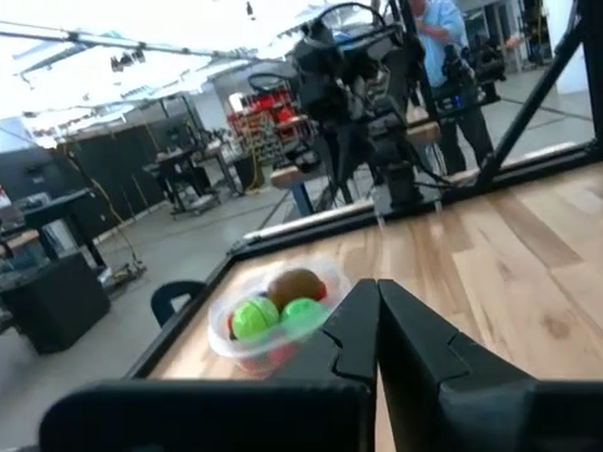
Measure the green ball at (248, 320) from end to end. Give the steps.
True size ≈ 5.1 cm
Edge pixels: (233, 330), (273, 305)
Size in pixels = √((273 − 233)² + (330 − 305)²) = 47 px
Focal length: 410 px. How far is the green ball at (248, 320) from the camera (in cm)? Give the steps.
Depth = focal length × true size ÷ size in pixels = 410 × 5.1 ÷ 47 = 44.5 cm
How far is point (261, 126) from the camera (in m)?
5.45
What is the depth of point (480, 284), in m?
0.47
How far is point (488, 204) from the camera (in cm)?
70.1
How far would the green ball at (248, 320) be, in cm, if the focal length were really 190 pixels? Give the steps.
Depth = focal length × true size ÷ size in pixels = 190 × 5.1 ÷ 47 = 20.6 cm
